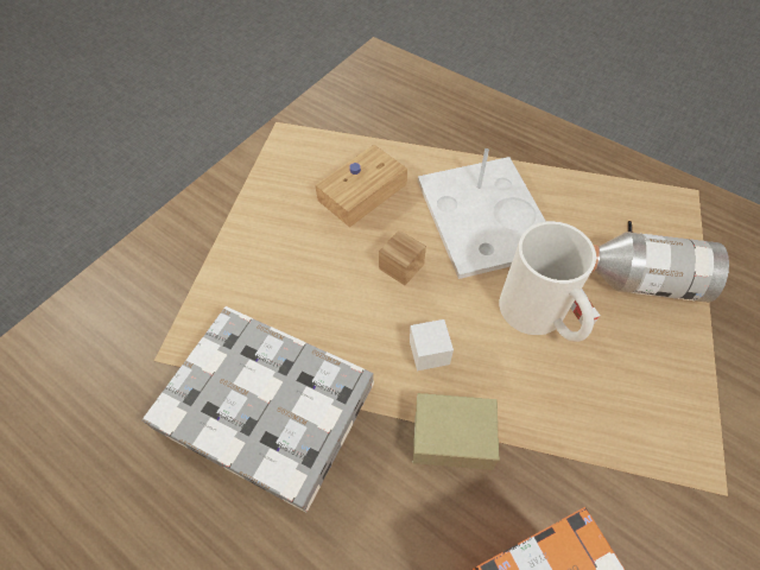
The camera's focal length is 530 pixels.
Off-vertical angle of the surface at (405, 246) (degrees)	90
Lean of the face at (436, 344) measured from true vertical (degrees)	90
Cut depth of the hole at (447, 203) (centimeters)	0.5
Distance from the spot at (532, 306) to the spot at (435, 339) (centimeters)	10.3
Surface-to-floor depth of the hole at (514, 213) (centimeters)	0.4
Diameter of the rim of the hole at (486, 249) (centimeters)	1.8
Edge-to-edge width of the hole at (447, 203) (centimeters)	2.7
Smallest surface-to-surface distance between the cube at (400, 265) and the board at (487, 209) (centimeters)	3.2
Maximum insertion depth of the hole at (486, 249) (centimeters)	0.7
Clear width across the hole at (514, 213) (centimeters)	5.3
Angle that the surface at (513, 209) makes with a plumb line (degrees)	90
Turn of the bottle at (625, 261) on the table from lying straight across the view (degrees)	9
